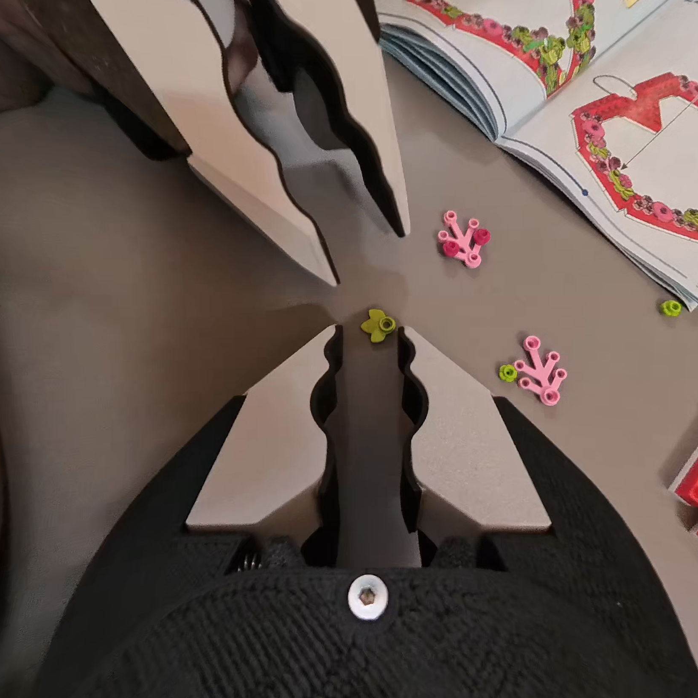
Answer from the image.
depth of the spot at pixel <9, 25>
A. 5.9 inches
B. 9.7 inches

A. 5.9 inches

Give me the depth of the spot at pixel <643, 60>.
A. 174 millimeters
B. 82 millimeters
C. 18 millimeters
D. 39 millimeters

A. 174 millimeters

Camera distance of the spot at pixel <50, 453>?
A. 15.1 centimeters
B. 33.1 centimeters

A. 15.1 centimeters

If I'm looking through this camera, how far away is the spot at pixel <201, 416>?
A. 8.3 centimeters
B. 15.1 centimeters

B. 15.1 centimeters

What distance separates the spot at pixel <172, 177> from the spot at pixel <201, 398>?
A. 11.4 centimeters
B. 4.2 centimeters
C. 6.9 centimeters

A. 11.4 centimeters

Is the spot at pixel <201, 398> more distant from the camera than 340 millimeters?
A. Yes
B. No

B. No

